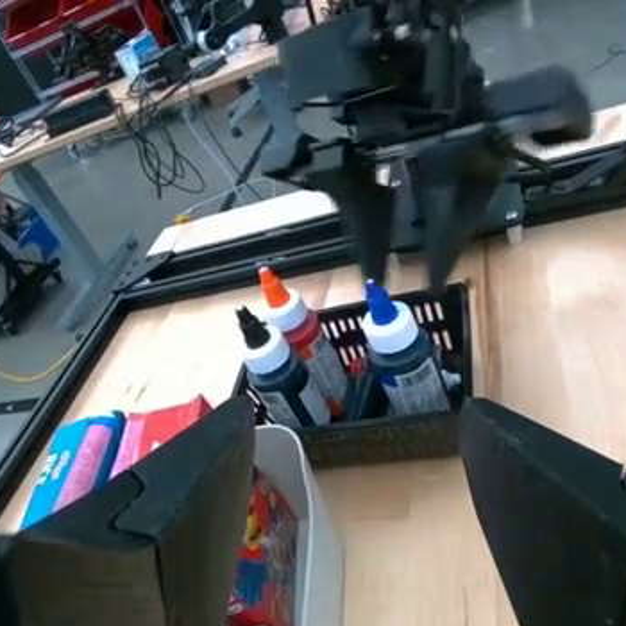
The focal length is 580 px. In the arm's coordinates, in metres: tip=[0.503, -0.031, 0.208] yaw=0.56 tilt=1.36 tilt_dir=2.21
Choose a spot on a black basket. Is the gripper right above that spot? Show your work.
Black basket: pixel (385, 439)
Going straight down, the gripper lands: below the image
Offset right in the image ~ -0.024 m
Offset up in the image ~ 0.166 m
Image right, in the arm's axes = (cos(yaw), sin(yaw)) = (cos(0.56), sin(0.56)) = (0.847, 0.531)
Image up, in the arm's axes = (-sin(yaw), cos(yaw)) = (-0.531, 0.847)
Move = offset right * image right + offset up * image up = -0.024 * (0.847, 0.531) + 0.166 * (-0.531, 0.847) = (-0.108, 0.128) m
Goal = tip + move = (0.503, -0.031) + (-0.108, 0.128) = (0.395, 0.097) m
Distance to move = sqrt((-0.108)**2 + 0.128**2) = 0.167 m
Lined up (within 0.02 m)? 0.167 >= 0.02, so no
